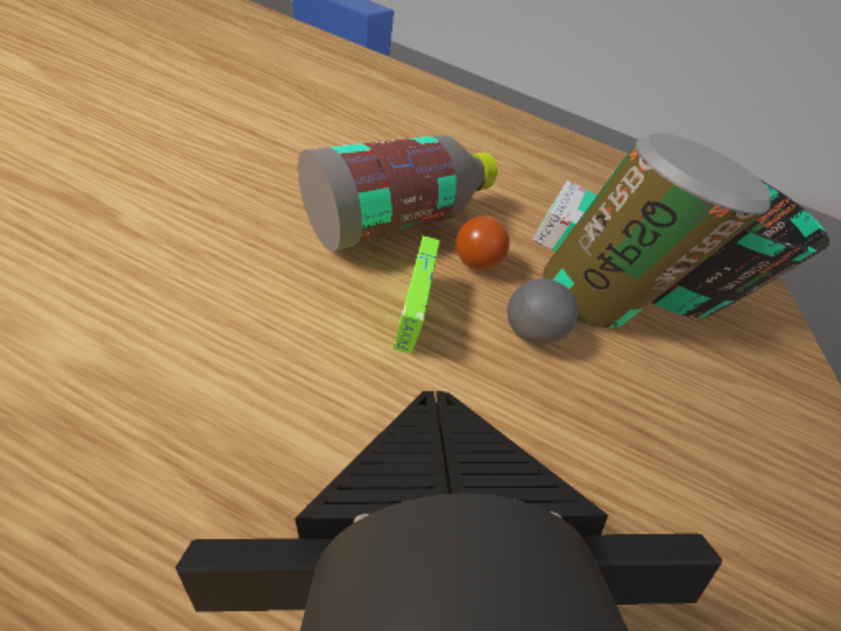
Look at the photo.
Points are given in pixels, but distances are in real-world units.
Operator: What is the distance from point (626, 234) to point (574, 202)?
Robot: Approximately 11.3 centimeters.
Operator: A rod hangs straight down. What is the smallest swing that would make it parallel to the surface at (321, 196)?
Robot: Approximately 0 degrees.
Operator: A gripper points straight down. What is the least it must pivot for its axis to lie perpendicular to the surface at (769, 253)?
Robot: Approximately 90 degrees.
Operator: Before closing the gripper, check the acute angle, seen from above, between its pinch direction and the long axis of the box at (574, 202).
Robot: Approximately 59 degrees.
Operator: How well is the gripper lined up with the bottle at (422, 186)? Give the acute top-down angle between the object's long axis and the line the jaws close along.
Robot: Approximately 35 degrees.
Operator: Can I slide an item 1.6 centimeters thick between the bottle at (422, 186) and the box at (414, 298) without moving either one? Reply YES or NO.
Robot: YES.
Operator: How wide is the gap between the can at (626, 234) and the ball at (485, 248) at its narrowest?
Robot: Approximately 3.7 centimeters.
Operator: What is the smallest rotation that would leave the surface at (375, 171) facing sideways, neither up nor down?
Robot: Approximately 60 degrees.
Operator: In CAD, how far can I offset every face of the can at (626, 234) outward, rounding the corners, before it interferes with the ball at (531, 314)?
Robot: Approximately 1.6 centimeters.
